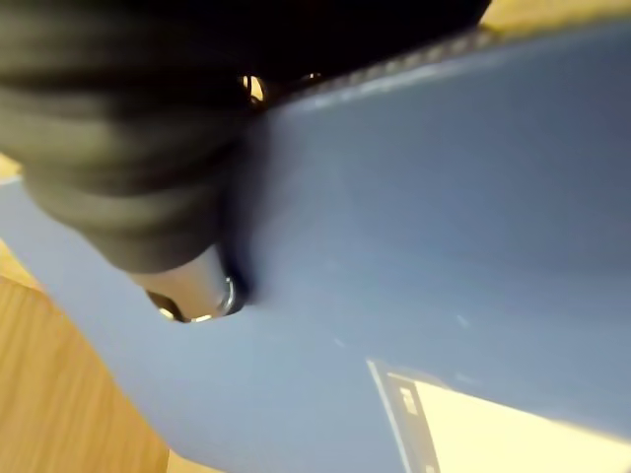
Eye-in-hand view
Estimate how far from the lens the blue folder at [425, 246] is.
6.1 centimeters
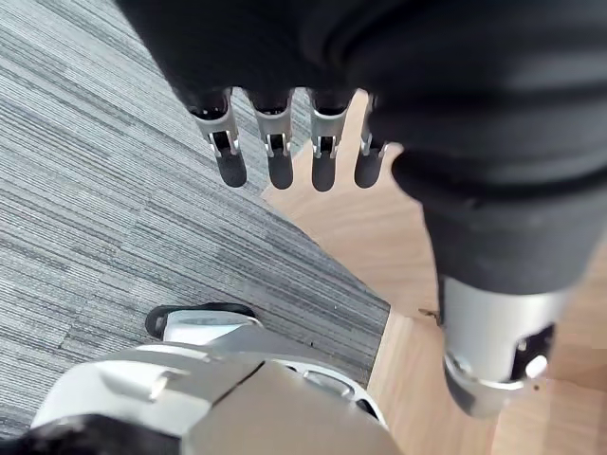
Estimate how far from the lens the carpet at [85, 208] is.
49.3 centimeters
